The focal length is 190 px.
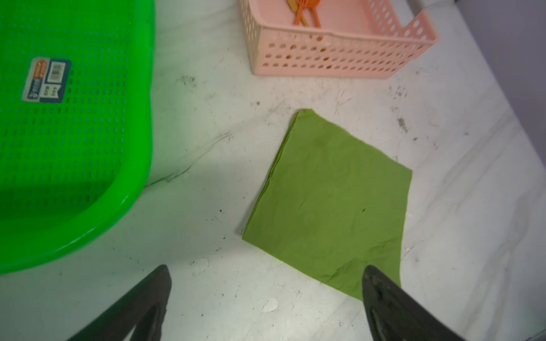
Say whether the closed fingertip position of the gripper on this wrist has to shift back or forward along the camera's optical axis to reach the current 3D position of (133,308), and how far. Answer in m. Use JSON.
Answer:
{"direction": "back", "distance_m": 0.024}

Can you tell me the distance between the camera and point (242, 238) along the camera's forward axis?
20.6 cm

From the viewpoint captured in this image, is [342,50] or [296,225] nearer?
[296,225]

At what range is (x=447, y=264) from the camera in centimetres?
27.6

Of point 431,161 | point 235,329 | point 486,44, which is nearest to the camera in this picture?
point 235,329

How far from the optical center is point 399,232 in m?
0.265

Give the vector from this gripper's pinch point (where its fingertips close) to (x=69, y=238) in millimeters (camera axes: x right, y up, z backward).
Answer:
(-108, 15, -11)

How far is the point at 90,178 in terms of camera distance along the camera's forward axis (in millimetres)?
198

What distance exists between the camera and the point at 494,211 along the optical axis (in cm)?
33.1

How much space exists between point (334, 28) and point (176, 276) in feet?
1.458

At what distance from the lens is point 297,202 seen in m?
0.243

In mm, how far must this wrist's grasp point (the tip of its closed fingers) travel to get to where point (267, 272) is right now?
134

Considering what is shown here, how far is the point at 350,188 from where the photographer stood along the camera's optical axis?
26.7 cm

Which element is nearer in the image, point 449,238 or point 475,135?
point 449,238

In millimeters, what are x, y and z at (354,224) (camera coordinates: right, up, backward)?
(115, -69, -254)

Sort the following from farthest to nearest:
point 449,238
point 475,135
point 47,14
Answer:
point 475,135 > point 449,238 > point 47,14

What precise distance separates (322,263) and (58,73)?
1.206 feet

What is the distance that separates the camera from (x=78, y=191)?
193mm

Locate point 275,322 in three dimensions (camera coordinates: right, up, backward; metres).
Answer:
(0.008, -0.152, -0.202)

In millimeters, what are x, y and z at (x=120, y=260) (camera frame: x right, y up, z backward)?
(-144, -84, -186)

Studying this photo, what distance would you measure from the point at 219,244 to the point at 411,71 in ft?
1.544

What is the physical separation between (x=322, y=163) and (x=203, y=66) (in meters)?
0.211

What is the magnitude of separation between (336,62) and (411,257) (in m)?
0.287

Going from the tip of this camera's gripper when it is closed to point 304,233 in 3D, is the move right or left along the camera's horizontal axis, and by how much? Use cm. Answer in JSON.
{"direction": "right", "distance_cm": 4.6}

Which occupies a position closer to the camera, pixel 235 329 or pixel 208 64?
pixel 235 329

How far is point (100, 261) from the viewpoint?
182 millimetres

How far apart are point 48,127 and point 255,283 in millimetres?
269
